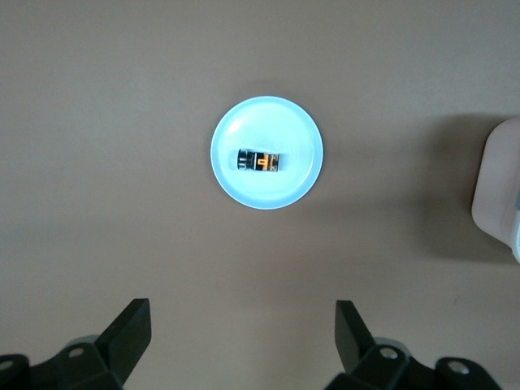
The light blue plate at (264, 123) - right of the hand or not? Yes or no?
Yes.
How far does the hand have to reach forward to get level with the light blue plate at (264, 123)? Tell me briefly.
0.371m from the fingertips.
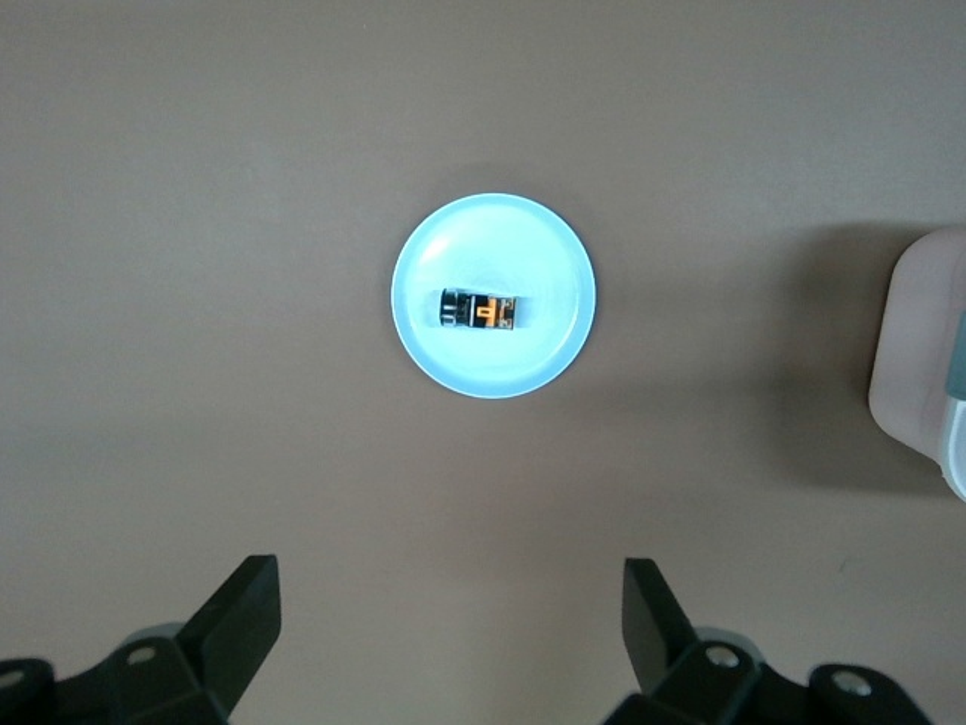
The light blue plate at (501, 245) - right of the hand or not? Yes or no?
Yes.
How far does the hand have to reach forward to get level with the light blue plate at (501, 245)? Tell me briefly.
0.383m from the fingertips.
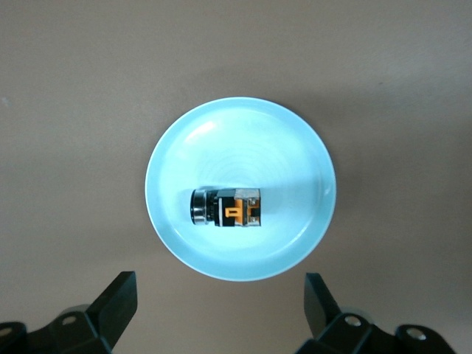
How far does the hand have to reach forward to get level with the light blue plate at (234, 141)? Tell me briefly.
0.122m from the fingertips.
